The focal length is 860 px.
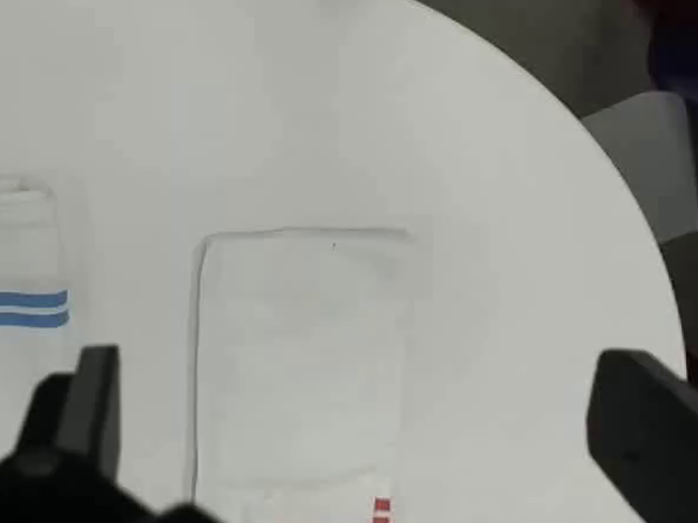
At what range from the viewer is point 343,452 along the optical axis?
2.165 feet

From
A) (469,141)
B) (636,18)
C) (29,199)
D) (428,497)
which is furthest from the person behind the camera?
(636,18)

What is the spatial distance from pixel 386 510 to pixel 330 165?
28.6 centimetres

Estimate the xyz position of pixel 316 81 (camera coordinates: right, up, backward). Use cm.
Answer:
(-2.2, 11.6, -56.1)

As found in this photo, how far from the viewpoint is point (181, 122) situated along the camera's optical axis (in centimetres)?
54.3

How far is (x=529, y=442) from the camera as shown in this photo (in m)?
0.704

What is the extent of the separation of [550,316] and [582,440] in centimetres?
11.7

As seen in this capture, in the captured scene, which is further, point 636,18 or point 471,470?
point 636,18

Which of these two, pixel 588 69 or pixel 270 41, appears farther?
pixel 588 69

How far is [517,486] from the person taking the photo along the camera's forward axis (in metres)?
0.716

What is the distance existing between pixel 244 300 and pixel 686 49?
124.4 cm

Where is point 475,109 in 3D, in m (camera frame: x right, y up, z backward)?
(0.081, 0.100, -0.598)

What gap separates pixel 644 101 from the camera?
1.713m

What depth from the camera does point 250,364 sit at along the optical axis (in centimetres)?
61.4

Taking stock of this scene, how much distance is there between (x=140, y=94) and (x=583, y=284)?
0.349 metres

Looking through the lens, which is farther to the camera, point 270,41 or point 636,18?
point 636,18

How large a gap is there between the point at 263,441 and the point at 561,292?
243 millimetres

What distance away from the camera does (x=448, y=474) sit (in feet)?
2.280

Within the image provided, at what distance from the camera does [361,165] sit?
588mm

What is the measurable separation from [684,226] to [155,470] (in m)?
1.469

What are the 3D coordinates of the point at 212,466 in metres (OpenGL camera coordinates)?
(-0.102, -0.154, -0.635)

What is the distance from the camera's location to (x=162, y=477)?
62.7 cm

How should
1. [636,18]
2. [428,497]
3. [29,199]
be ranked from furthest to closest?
[636,18] → [428,497] → [29,199]
